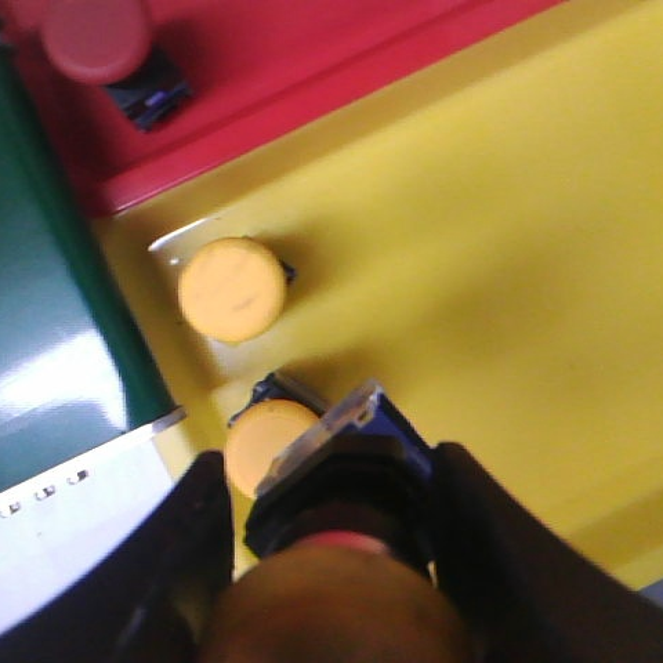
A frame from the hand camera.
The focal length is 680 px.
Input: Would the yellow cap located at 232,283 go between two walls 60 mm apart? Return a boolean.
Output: true
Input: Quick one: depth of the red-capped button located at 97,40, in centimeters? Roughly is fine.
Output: ~24 cm
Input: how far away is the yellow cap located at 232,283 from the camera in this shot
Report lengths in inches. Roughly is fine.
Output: ~10 in
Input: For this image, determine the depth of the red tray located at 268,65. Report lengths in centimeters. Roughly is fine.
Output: ~31 cm
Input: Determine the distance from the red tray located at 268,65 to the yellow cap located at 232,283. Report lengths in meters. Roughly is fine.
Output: ~0.12 m
